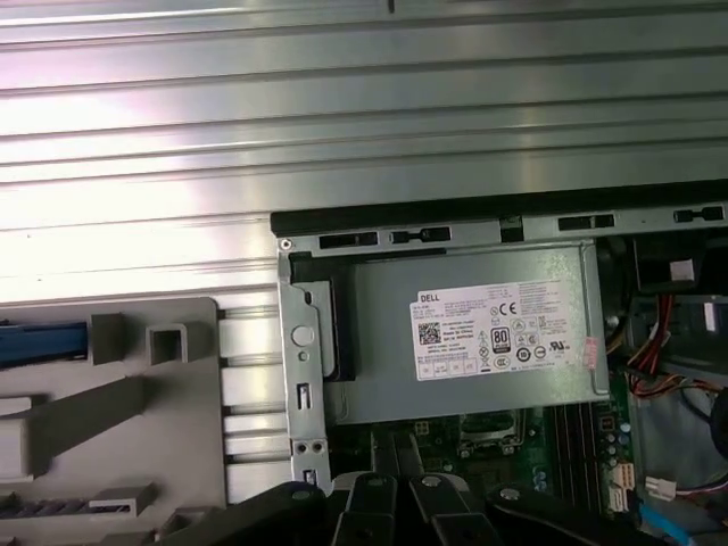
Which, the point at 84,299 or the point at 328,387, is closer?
the point at 328,387

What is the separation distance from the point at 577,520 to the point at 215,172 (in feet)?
1.178

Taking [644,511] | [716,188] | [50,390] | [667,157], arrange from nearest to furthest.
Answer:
[716,188], [644,511], [50,390], [667,157]

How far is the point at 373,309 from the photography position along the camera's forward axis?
215 millimetres

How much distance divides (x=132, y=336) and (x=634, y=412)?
0.415 m

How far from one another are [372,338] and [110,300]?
0.872 feet

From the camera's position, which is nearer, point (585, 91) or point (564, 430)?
point (564, 430)

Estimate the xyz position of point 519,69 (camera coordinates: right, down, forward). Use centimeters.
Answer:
(13.4, -18.1, 38.6)

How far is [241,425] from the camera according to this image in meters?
0.369

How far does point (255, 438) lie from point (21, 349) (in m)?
0.178

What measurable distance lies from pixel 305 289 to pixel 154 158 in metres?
0.255

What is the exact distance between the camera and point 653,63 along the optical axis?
389mm

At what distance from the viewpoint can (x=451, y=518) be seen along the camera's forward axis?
0.094 meters

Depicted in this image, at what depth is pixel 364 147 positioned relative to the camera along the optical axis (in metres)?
0.381

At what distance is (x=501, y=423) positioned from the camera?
344mm

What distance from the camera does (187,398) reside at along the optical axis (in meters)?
0.364

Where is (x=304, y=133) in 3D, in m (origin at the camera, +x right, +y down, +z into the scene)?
(-0.051, -0.123, 0.381)

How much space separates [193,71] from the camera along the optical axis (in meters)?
0.382

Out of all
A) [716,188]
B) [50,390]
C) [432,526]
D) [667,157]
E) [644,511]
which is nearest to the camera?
[432,526]

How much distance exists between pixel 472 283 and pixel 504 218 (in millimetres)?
34

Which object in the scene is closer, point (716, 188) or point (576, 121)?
point (716, 188)

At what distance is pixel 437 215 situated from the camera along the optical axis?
0.683 ft

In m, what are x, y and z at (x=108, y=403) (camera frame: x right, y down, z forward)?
(-0.180, 0.087, 0.314)
